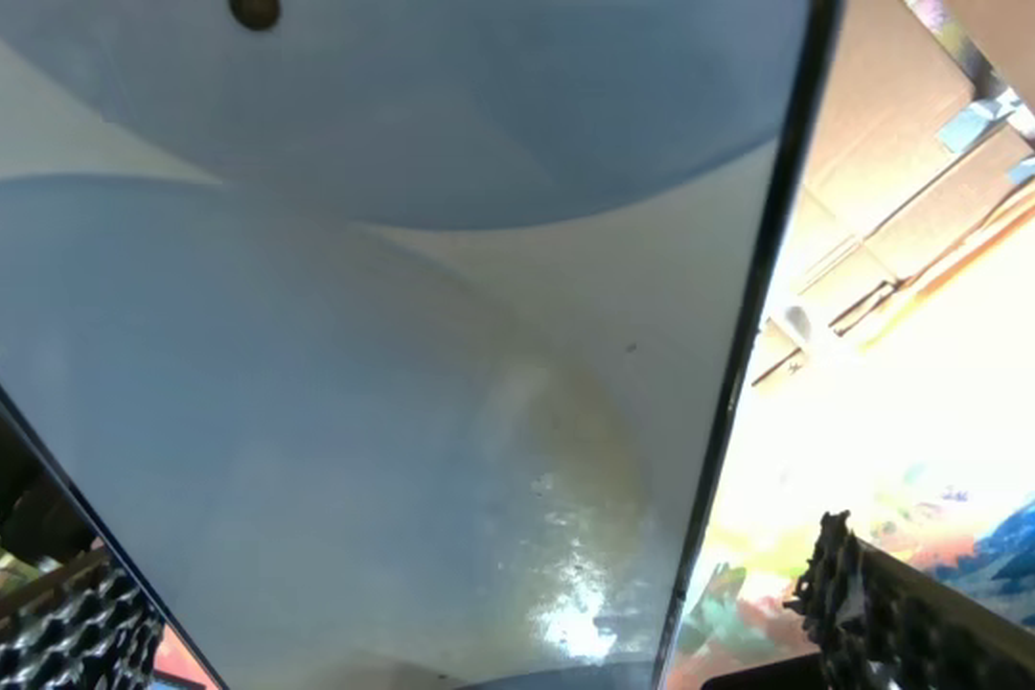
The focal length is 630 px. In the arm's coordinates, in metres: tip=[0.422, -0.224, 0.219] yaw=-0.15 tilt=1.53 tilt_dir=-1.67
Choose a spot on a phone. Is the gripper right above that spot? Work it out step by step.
Phone: at (328, 250)
Spot straight below the gripper: (463, 566)
Gap right in the image ≈ 0.035 m (measured in the arm's xy plane; from this camera angle, the point appears left of the landing spot)
Gap up in the image ≈ 0.017 m
Image right, in the arm's axes = (cos(yaw), sin(yaw)) = (cos(-0.15), sin(-0.15)) = (0.989, -0.149)
Image up, in the arm's axes = (-sin(yaw), cos(yaw)) = (0.149, 0.989)
Move = gap right · image right + gap up · image up = 0.035 · (0.989, -0.149) + 0.017 · (0.149, 0.989) = (0.037, 0.012) m
Goal = tip + move = (0.422, -0.224) + (0.037, 0.012) = (0.459, -0.212) m
Distance to move = √(0.037² + 0.012²) = 0.039 m
Lined up (within 0.02 m)? 0.039 ≥ 0.02, so no
